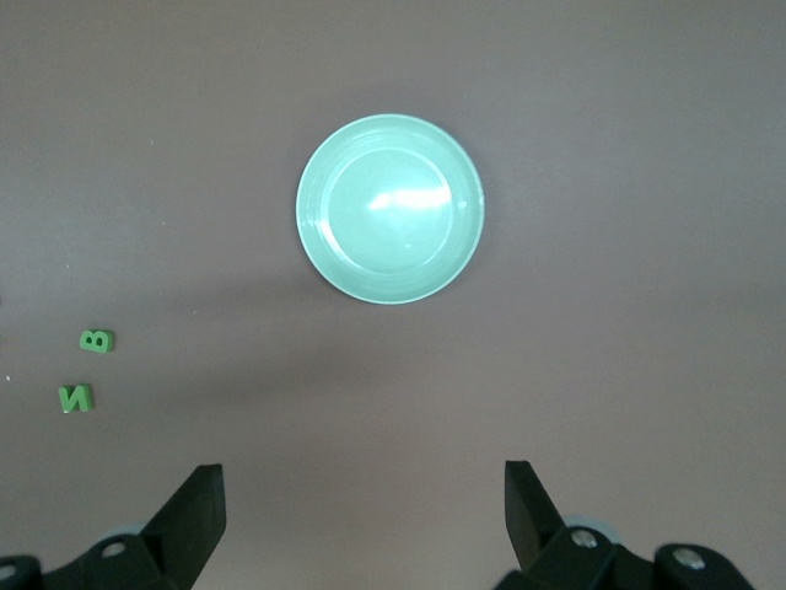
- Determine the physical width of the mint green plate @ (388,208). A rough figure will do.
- Just about 20 centimeters.
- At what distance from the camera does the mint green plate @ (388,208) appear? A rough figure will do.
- The camera is 52 centimeters from the mint green plate @ (388,208).
